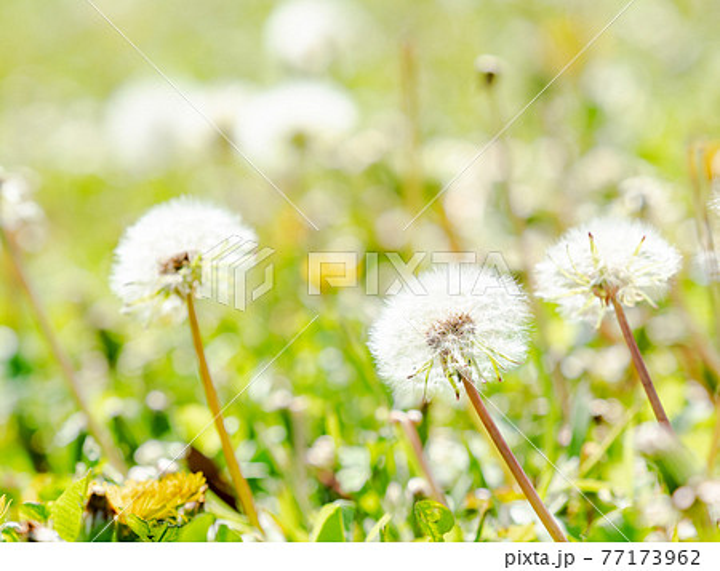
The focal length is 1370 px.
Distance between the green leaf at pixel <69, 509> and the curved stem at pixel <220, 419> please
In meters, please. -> 0.051 m.
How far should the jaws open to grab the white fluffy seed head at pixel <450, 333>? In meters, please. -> 0.045 m.
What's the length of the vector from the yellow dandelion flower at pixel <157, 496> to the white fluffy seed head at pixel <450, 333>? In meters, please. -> 0.102 m.
